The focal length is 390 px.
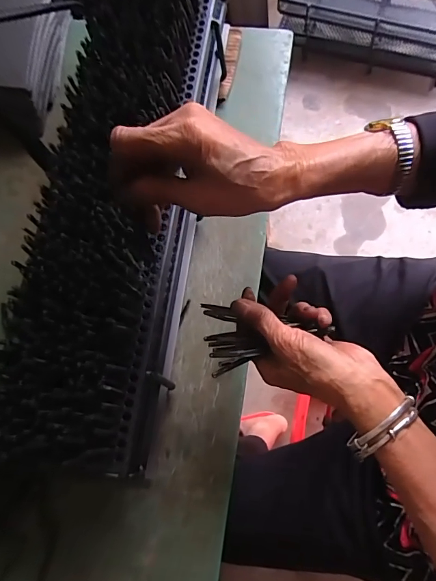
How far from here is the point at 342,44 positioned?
1331 mm

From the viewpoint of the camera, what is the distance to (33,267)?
0.380 m

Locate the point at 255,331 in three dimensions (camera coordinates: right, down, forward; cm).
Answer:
(3.4, 3.7, 33.3)

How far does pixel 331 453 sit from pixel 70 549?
289 millimetres

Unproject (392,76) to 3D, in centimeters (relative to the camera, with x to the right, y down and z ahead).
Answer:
(59.5, -71.3, 131.7)

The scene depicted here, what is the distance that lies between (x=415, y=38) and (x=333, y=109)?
0.302 m

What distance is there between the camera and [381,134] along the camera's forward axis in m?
0.327

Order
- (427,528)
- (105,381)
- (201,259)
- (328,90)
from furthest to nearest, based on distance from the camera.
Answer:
(328,90) > (201,259) > (105,381) > (427,528)

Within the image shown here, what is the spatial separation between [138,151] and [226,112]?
1.116ft

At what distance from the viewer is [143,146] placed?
26.9cm

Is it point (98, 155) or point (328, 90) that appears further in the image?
point (328, 90)

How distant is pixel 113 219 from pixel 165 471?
0.861 feet

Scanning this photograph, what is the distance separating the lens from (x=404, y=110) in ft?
4.336

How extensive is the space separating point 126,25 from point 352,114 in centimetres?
105.1

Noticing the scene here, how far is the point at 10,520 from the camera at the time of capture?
409 millimetres

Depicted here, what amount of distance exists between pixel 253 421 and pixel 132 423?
565 millimetres

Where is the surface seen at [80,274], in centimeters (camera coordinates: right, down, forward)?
(-12.0, -1.2, 36.9)

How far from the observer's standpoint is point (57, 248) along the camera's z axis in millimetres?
380

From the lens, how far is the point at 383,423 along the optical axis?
262 millimetres

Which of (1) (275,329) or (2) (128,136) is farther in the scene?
(1) (275,329)

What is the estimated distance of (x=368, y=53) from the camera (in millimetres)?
1328

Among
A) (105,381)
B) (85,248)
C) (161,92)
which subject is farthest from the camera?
(161,92)

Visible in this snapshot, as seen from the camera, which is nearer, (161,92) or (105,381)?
(105,381)
